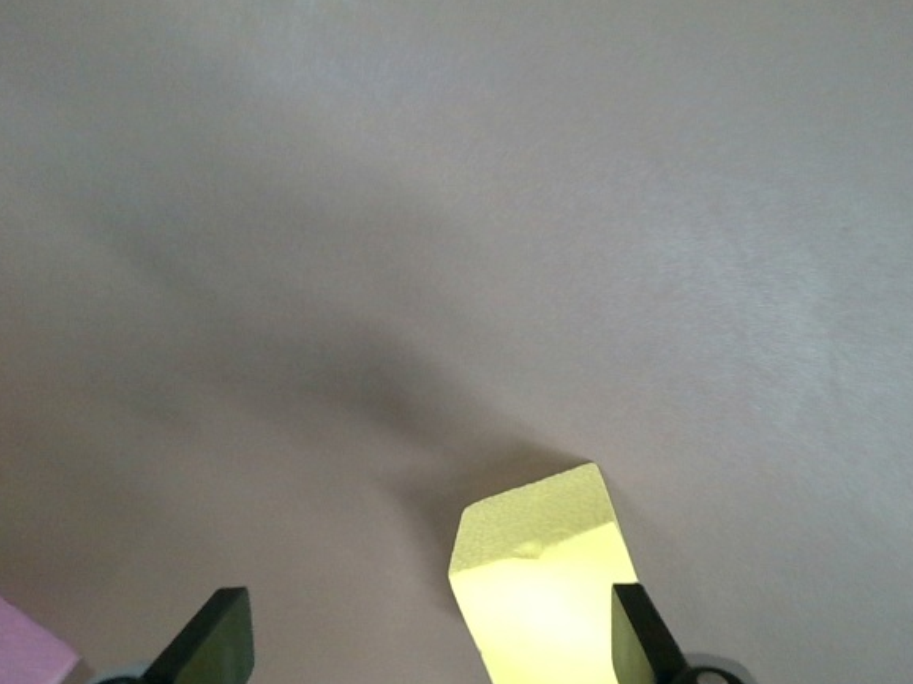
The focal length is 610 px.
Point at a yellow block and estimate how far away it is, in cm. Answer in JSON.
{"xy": [541, 558], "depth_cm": 19.7}
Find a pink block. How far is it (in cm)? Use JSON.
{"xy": [18, 662], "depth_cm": 26.7}
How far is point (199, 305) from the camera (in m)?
0.250
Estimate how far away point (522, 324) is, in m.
0.242
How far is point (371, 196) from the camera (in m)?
0.237
